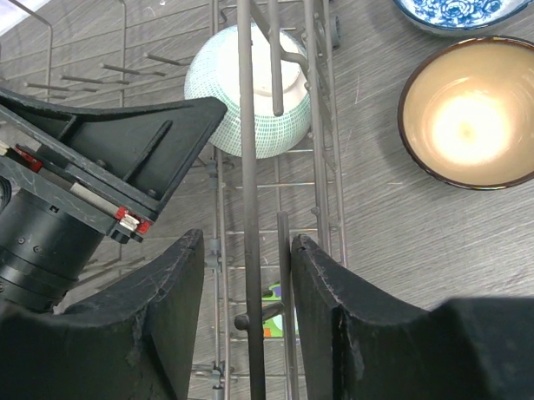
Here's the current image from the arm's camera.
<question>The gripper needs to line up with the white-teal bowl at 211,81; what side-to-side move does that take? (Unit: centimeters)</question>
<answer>left 2.6</answer>
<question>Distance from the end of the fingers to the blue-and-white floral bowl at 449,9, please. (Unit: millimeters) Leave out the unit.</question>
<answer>303</answer>
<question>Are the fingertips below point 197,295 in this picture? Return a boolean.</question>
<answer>false</answer>
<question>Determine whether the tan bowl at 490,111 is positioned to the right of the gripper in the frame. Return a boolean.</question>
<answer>true</answer>
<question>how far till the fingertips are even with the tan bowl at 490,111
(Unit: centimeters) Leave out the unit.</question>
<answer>16.0</answer>
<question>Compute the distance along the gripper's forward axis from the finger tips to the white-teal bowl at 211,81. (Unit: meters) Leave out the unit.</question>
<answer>0.148</answer>
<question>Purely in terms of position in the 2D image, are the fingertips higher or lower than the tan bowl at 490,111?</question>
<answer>lower</answer>
